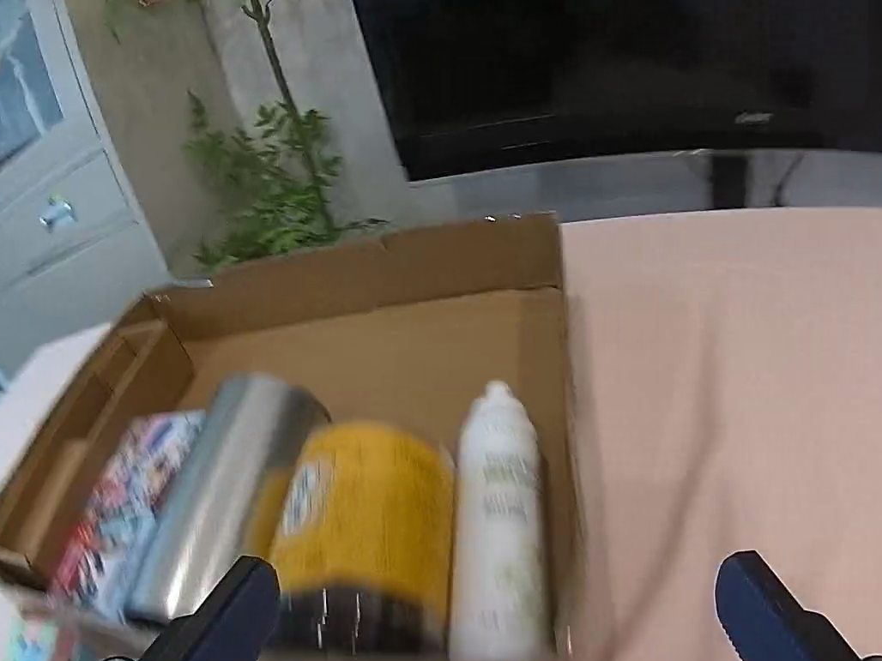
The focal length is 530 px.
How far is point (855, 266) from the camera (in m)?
0.46
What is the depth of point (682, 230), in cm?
55.4
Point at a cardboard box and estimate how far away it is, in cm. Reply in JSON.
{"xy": [396, 328], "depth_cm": 48.6}
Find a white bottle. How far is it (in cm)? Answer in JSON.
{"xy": [501, 626], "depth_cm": 22.7}
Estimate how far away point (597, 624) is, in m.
0.26
